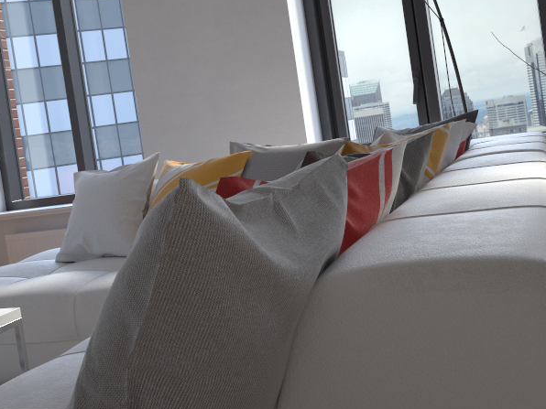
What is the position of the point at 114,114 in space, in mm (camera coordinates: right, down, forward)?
(-1059, -598, 5332)

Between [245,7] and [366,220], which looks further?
[245,7]

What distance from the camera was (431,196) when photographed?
4.87 feet

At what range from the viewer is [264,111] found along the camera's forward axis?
14.9ft

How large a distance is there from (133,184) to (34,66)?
2301mm

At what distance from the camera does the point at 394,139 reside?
2.22m

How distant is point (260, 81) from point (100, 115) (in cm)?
138

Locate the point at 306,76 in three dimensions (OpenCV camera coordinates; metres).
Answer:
(0.19, -0.73, 4.62)

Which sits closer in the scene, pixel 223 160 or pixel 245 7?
pixel 223 160

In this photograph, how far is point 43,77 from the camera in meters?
5.46

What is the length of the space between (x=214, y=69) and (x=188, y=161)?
559mm

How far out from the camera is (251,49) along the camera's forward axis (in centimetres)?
451

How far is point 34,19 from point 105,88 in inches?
28.7

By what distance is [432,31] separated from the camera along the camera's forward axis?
466cm

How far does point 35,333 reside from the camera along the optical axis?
117 inches

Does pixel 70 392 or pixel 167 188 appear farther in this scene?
pixel 167 188

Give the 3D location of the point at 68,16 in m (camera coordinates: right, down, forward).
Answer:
(-1.37, -1.26, 5.28)

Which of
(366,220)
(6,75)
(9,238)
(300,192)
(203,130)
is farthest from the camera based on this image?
(6,75)

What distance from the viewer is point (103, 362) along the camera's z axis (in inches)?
32.0

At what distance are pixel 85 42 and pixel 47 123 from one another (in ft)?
2.07

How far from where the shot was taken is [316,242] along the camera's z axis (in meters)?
0.94

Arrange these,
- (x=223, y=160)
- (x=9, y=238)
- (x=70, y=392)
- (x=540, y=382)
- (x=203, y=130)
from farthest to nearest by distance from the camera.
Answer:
(x=9, y=238) > (x=203, y=130) > (x=223, y=160) > (x=70, y=392) > (x=540, y=382)

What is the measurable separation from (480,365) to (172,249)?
35 centimetres
